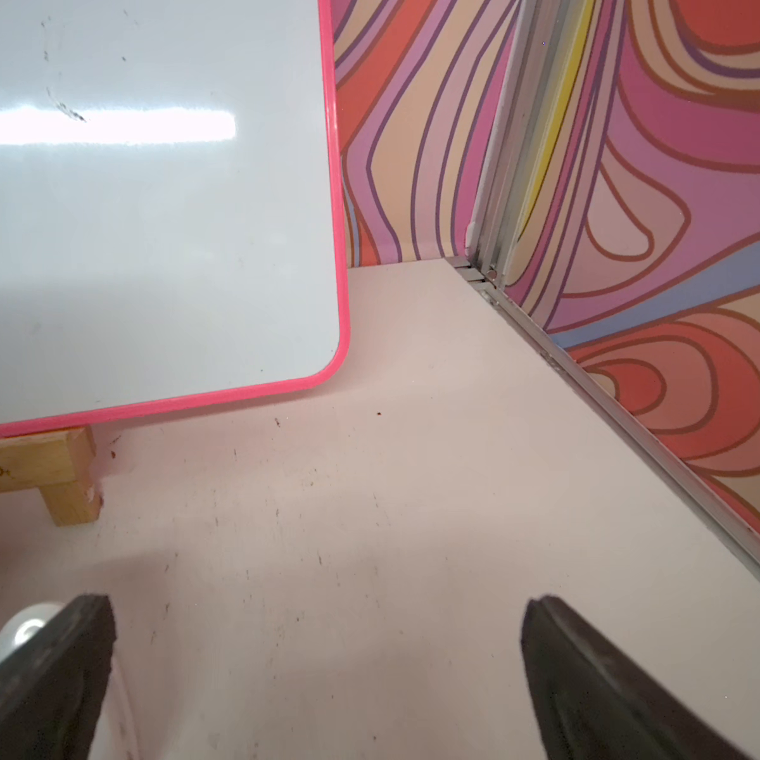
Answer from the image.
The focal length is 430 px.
Q1. What horizontal-and-vertical displacement aligns the gripper with the whiteboard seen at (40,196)? Reply in plain English.
A1. Shift 0.121 m to the left and 0.073 m up.

Q2. Along the approach direction, how far is the whiteboard past the fingertips? Reply in plain English.
A2. The whiteboard: 0.124 m.

